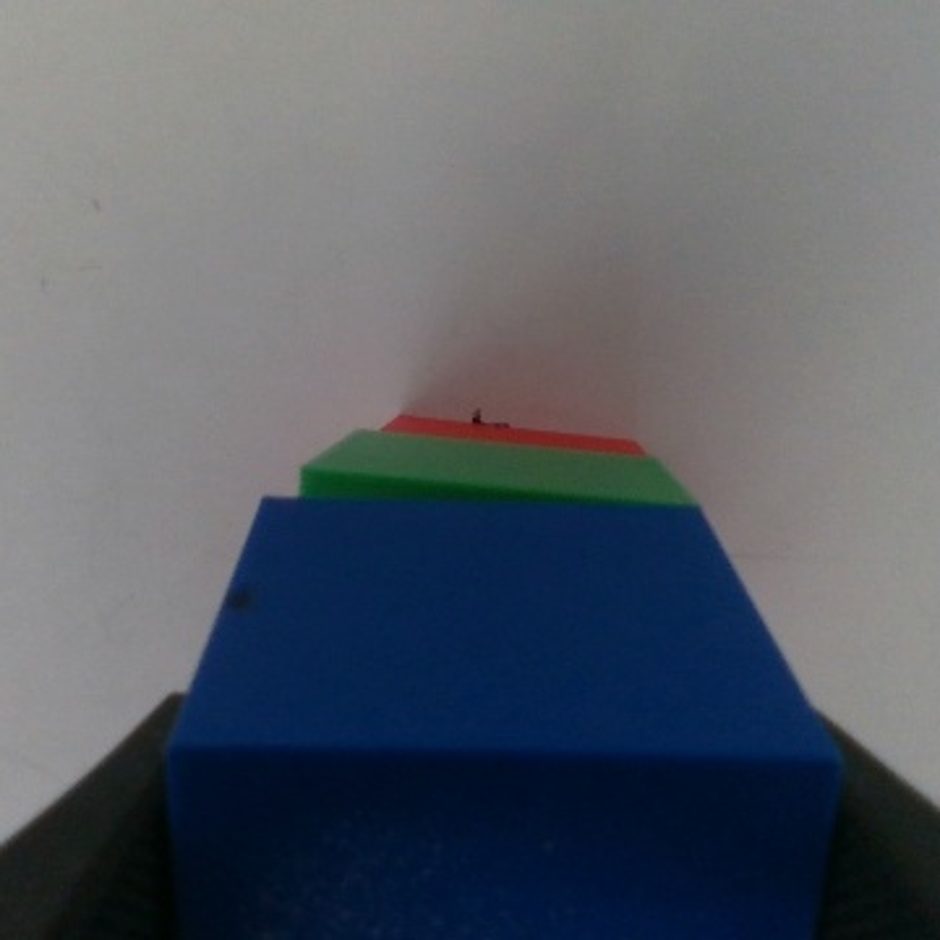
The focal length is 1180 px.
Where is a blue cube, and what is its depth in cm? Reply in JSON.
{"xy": [492, 651], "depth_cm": 11.8}
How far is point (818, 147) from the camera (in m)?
0.230
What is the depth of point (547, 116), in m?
0.234
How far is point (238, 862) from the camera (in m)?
0.100
